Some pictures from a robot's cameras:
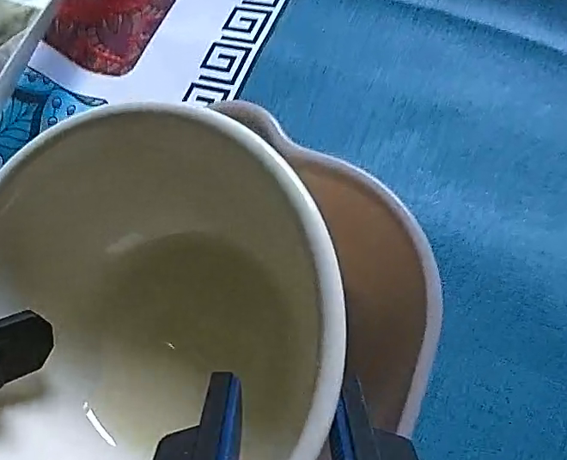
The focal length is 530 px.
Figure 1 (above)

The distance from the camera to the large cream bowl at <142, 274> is 16.0 cm.
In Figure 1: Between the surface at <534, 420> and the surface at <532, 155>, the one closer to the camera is the surface at <534, 420>.
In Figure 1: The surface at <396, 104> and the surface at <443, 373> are 11.2 cm apart.
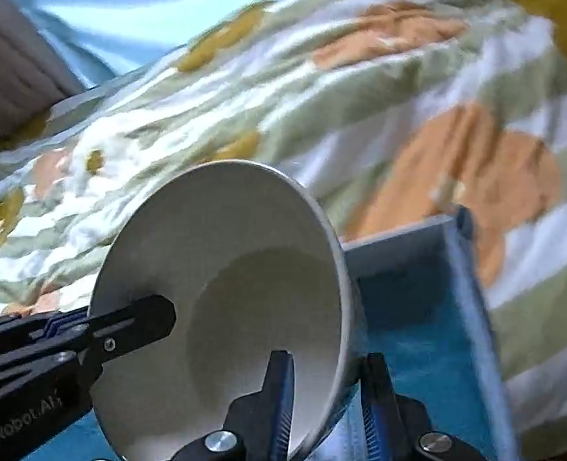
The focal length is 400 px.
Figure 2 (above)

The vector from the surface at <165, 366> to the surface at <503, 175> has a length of 41.9 cm.
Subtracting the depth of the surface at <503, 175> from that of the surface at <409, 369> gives -22.9 cm.
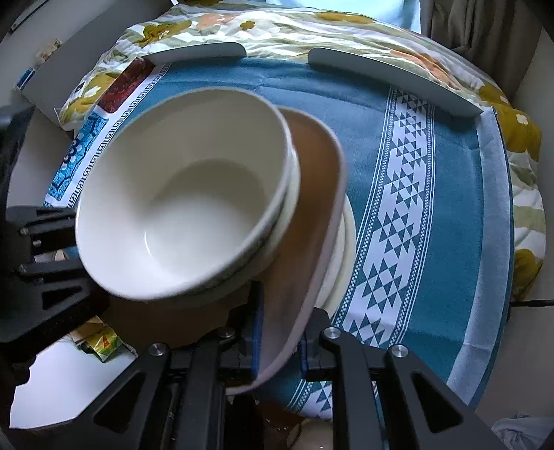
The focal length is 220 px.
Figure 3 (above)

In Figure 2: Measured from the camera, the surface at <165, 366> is 16.5 cm away.
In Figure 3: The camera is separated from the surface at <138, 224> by 11.7 cm.
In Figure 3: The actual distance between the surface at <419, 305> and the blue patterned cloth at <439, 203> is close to 10.5 cm.
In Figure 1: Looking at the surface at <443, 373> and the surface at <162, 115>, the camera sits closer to the surface at <162, 115>.
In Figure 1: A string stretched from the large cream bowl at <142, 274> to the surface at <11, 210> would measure 4.5 cm.
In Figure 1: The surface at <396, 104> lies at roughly 21.8 cm from the camera.
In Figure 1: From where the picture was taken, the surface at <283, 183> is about 11.9 cm away.
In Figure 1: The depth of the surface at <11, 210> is 13.8 cm.
